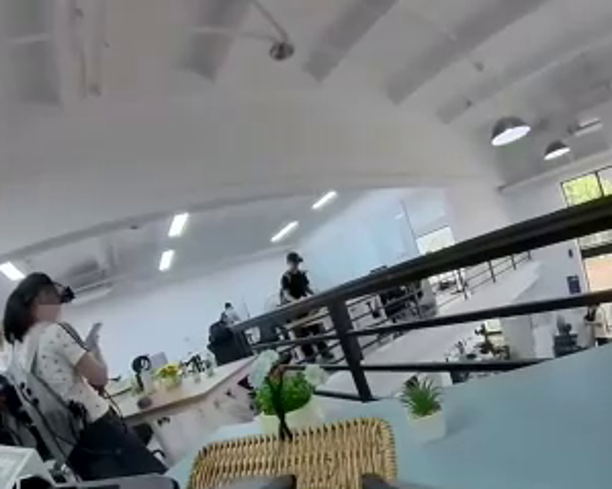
A string stretched from the spot at (x=330, y=246) to the spot at (x=361, y=95) would measure 269 cm.
As the crow flies, the spot at (x=557, y=93) to the spot at (x=226, y=172) is 518 cm.
The range from the camera to the spot at (x=211, y=195) is 288 cm.
Of the spot at (x=537, y=465) and the spot at (x=361, y=95), the lower depth value goes to the spot at (x=537, y=465).
Checking the spot at (x=330, y=246) against the spot at (x=226, y=172), the one with less depth is the spot at (x=226, y=172).
The spot at (x=557, y=93) sits 407 cm from the camera.
Looking through the camera, the spot at (x=414, y=273) is about 103 cm away.
